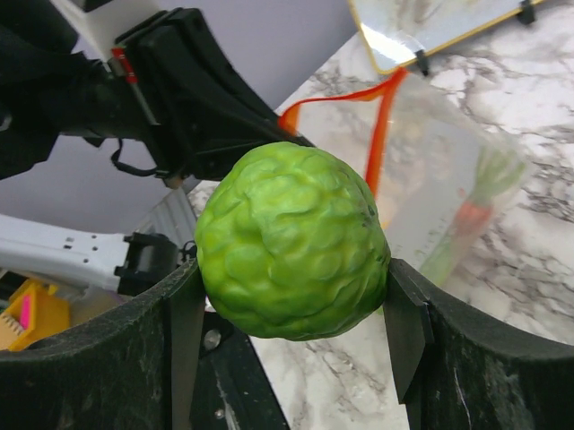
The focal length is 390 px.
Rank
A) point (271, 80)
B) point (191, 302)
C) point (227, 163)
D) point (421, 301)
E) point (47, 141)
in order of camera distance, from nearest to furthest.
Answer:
1. point (421, 301)
2. point (191, 302)
3. point (227, 163)
4. point (47, 141)
5. point (271, 80)

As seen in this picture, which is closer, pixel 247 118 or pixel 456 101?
pixel 247 118

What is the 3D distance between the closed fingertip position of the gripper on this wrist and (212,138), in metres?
0.140

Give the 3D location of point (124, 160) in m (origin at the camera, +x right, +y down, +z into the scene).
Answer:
(-0.302, -0.101, 0.749)

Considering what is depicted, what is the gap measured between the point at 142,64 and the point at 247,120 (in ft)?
0.218

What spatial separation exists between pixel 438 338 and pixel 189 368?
74 mm

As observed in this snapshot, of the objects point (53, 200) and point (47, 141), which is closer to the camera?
point (47, 141)

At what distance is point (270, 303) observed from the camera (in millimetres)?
117

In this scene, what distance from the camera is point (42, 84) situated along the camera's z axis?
10.89 inches

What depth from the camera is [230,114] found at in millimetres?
245

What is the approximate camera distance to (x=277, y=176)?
0.398 ft

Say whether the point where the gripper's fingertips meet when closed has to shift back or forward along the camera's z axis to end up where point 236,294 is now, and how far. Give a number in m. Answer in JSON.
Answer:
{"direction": "back", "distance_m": 0.029}

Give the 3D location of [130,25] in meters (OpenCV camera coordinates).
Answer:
(-0.089, -0.108, 0.228)

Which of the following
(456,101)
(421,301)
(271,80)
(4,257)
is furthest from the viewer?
(271,80)

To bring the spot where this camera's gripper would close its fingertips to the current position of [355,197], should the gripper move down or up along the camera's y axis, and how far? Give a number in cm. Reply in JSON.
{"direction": "up", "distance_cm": 2.5}

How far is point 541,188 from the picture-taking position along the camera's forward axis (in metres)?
0.399

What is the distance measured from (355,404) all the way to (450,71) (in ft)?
1.543

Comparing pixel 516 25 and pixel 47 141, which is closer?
pixel 47 141

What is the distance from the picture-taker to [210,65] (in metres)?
0.244

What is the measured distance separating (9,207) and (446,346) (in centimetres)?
82.1

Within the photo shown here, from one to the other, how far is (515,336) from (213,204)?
9.6 centimetres

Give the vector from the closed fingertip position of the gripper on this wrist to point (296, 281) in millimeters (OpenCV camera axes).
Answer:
(-2, 0, -36)

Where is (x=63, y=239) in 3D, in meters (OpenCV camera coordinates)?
(-0.275, 0.031, 0.497)

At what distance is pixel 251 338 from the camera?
528mm

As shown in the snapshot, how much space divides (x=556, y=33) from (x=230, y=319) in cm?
57.8

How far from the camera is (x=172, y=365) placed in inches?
4.02

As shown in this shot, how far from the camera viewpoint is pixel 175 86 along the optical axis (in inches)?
9.31
